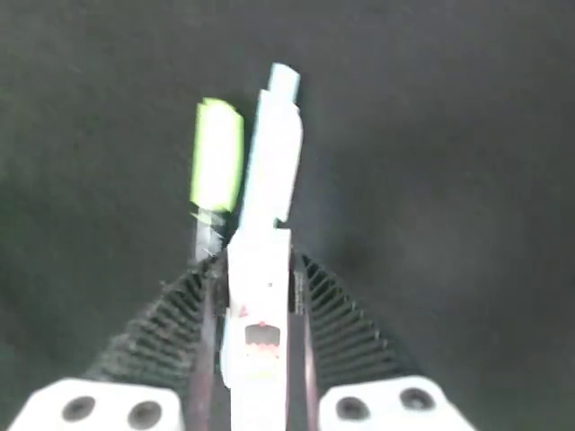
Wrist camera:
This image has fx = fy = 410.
pixel (117, 352) ↔ the marker at (216, 153) distance	87 mm
pixel (473, 274) depth from viewpoint	180 mm
Distance (pixel (530, 125), the pen at (270, 162))	101 mm
